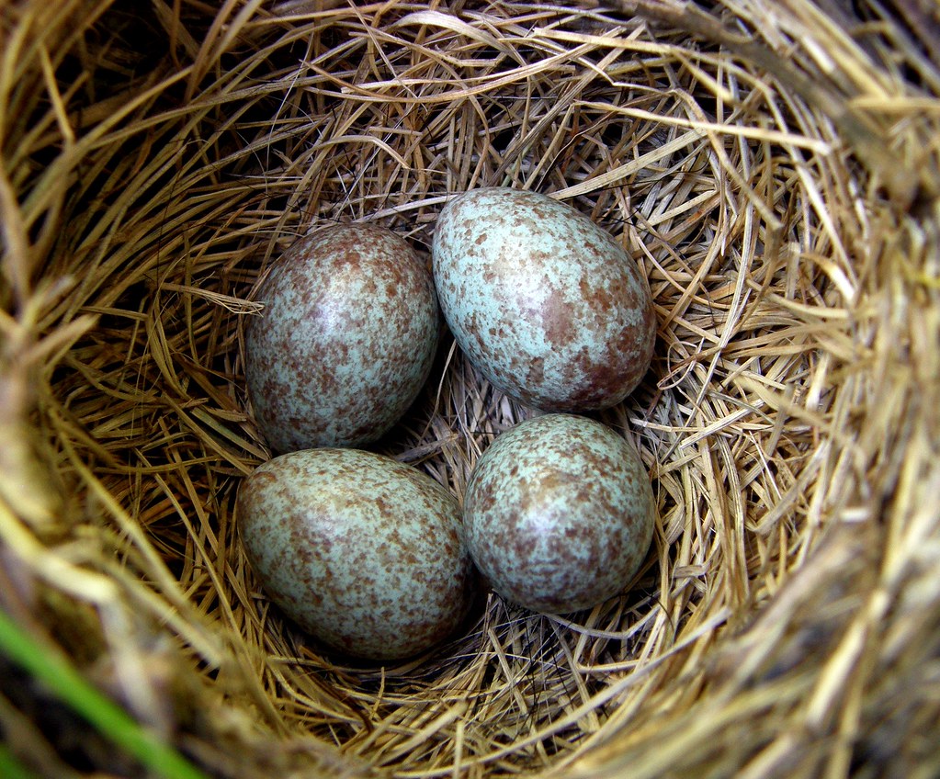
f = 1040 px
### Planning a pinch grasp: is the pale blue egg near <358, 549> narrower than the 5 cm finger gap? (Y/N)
Y.

